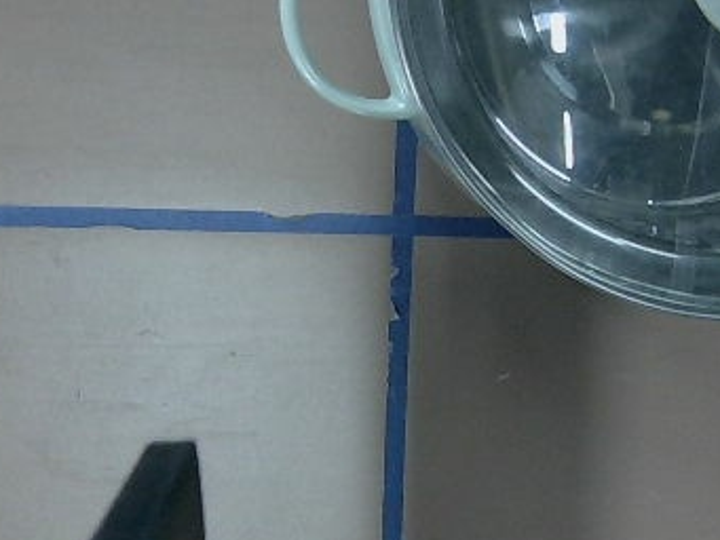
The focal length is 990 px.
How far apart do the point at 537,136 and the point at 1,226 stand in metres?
0.25

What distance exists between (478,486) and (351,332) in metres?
0.10

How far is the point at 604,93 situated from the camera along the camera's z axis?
1.333ft

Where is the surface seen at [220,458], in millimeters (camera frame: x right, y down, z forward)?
(-67, 92, 490)

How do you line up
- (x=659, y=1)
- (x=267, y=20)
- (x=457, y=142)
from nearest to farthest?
(x=457, y=142) → (x=659, y=1) → (x=267, y=20)

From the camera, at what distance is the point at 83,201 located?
0.46 m

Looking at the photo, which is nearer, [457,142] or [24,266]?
[457,142]

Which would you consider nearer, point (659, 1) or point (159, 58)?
point (659, 1)

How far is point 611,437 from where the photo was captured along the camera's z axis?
1.585 ft

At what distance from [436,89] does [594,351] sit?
0.20m

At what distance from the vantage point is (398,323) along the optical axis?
47.3 cm

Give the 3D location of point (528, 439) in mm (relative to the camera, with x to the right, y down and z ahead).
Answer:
(83, 83, 484)

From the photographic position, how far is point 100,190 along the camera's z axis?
0.46 m

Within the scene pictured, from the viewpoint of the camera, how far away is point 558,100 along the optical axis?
40.8 centimetres

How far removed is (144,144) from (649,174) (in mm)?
226

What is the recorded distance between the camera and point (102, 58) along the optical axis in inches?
17.67

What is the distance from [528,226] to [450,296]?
0.14 m

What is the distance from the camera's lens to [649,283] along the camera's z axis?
33.2 cm

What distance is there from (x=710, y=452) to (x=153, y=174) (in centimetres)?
30.2

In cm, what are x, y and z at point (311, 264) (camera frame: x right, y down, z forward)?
(-2.3, -0.3, 46.7)

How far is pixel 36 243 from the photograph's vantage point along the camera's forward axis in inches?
18.43

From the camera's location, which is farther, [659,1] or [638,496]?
[638,496]

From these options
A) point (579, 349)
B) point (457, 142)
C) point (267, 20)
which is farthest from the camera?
point (579, 349)
